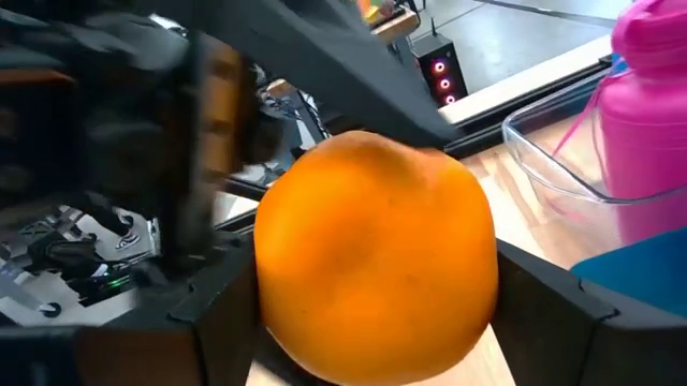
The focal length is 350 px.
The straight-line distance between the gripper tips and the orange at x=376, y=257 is 2 centimeters.
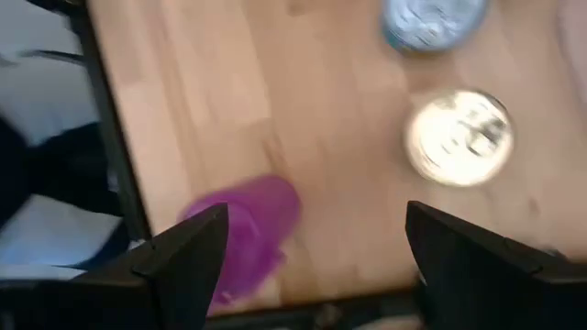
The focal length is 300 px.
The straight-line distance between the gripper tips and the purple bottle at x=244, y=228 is 9 centimeters.
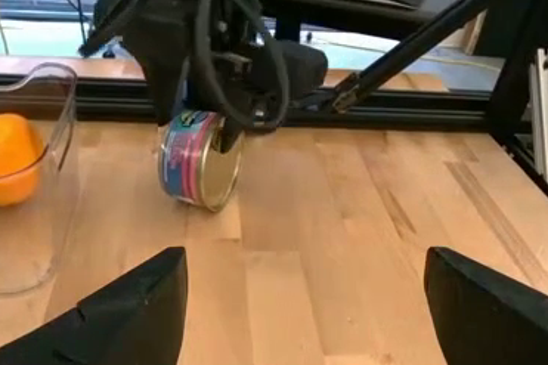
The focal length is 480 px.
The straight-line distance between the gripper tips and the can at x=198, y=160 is 27 centimeters.
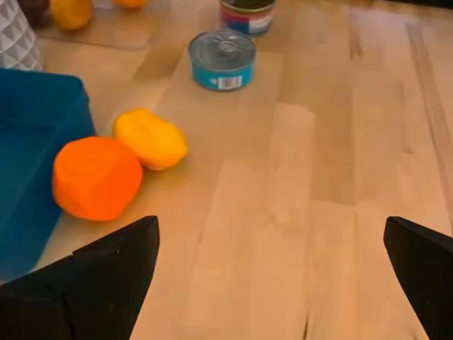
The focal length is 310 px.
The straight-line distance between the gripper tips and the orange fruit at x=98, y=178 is 20 centimeters.
